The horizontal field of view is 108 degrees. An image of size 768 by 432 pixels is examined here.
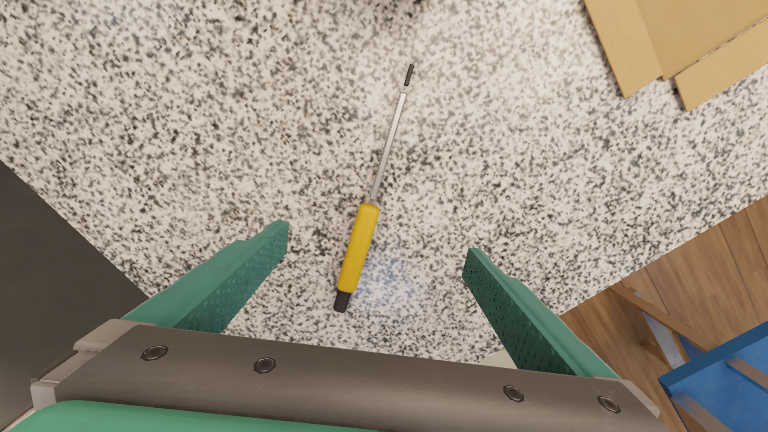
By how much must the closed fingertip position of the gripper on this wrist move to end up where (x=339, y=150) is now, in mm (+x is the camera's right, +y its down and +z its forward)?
(-53, -109, 162)

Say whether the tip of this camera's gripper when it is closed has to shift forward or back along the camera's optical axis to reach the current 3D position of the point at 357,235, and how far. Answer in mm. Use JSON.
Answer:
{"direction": "forward", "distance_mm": 168}

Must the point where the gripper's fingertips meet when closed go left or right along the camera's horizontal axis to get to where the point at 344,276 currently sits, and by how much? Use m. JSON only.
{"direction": "left", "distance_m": 0.050}

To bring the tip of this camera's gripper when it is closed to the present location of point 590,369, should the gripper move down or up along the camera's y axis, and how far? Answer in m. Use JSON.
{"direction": "down", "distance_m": 0.027}

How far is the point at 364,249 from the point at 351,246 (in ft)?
0.058

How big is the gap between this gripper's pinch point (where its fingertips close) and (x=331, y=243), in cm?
20.8

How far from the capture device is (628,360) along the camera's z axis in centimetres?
160.5

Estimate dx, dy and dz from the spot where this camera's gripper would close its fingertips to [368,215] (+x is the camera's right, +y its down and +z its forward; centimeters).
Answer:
(-1.6, -2.5, 16.1)

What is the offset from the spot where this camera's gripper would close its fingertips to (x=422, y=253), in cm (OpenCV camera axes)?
(6.0, 2.9, 20.2)

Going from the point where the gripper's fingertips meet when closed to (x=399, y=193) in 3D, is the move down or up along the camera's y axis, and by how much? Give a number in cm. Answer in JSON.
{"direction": "up", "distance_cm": 5.5}

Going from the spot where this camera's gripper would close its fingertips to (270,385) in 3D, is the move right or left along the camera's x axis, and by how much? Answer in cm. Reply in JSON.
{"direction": "left", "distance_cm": 2.0}

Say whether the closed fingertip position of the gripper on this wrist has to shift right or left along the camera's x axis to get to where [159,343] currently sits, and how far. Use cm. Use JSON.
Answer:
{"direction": "left", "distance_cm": 4.8}

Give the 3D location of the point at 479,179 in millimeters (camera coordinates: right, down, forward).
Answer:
(128, -49, 382)

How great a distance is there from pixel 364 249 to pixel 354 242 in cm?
1.7

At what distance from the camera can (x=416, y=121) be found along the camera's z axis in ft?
1.185

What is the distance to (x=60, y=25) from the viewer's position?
12.85 inches

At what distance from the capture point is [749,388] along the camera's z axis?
1009mm

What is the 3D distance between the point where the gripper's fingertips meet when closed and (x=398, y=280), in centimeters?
22.5

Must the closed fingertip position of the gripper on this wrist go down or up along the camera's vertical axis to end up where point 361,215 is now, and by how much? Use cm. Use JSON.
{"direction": "up", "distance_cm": 2.5}

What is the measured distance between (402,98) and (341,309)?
0.299 m
